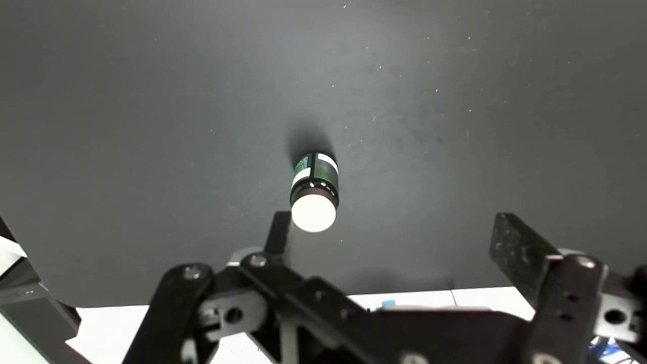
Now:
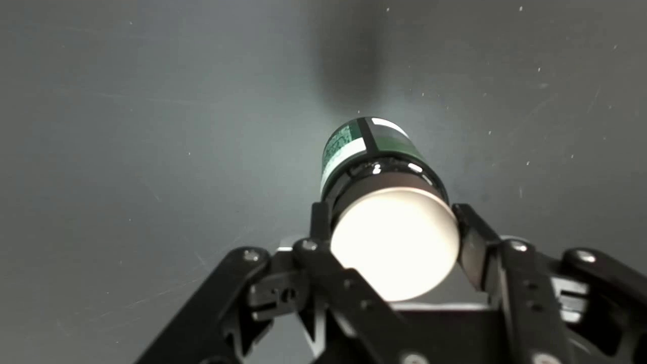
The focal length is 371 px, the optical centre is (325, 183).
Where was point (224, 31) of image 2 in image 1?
[221, 34]
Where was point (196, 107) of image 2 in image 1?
[209, 94]
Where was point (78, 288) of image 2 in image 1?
[144, 236]
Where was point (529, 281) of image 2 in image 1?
on the gripper
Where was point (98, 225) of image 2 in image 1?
[152, 188]
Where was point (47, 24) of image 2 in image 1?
[94, 46]
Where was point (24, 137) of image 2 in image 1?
[89, 130]
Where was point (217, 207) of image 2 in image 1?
[236, 167]
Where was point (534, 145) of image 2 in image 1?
[472, 93]
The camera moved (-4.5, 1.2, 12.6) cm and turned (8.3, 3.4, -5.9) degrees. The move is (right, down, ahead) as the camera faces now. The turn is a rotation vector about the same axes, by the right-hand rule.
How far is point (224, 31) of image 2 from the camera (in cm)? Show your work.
In image 1: (221, 34)
Lens distortion: small
Corrected for the turn = (221, 34) rotated by (-8.3, -3.4, 5.9) degrees = (215, 81)
Parallax in y = 81 − 31 = 50 px
Pixels from centre = 81 − 183 = -102 px
Depth = (focal length × move down − pixels from centre × move ahead) / parallax = (371 × 1.2 − (-102) × 12.6) / 50 = (445.2 − (-1285.2)) / 50 = 1730.4 / 50 = 34.6 cm
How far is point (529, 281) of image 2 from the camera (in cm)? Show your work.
In image 1: it moves with the camera, so can't triangulate
Estimated depth ≈ 9.8 cm
